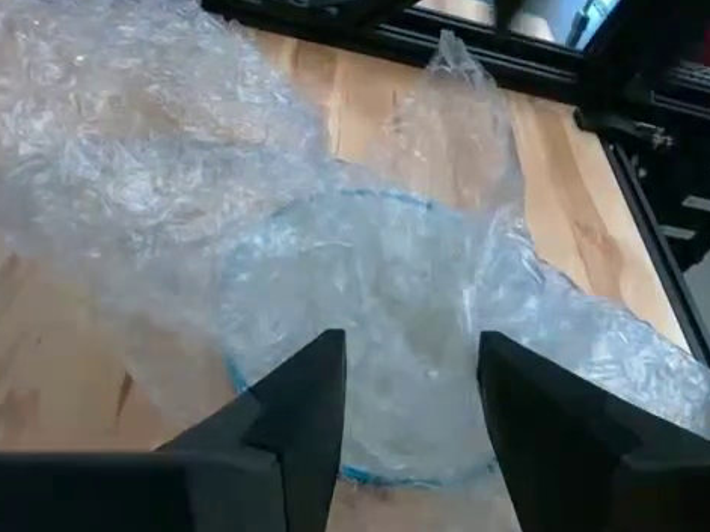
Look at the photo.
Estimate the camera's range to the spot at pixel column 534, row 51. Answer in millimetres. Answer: 361 millimetres
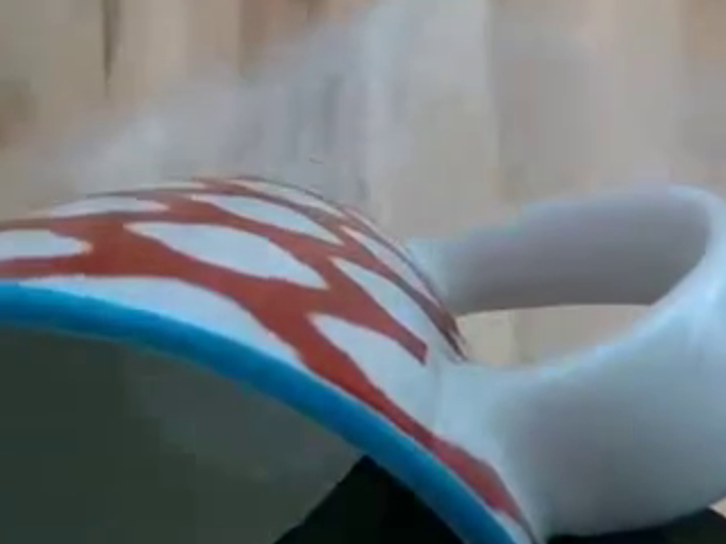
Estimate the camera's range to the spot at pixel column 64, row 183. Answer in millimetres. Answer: 267 millimetres
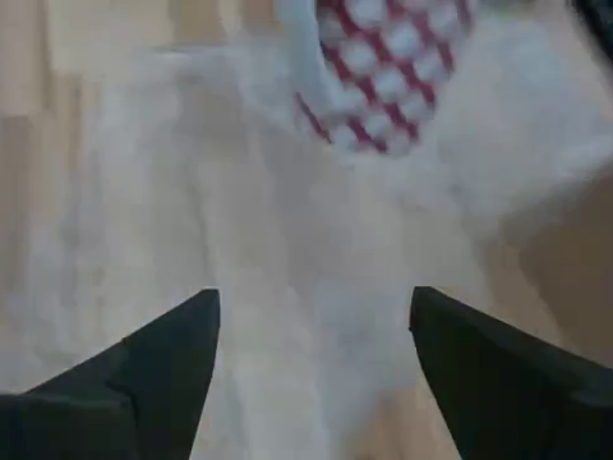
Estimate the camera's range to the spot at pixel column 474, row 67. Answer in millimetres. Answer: 450 millimetres
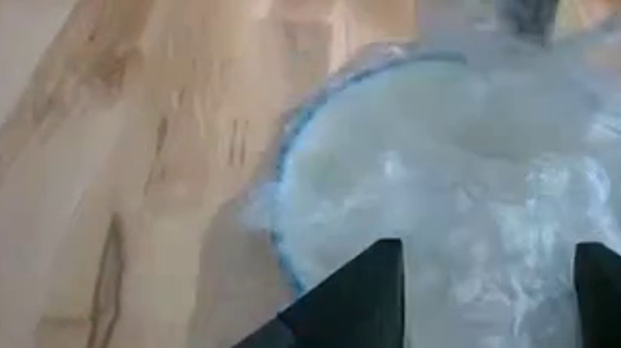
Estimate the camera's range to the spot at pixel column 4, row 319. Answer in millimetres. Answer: 212 millimetres
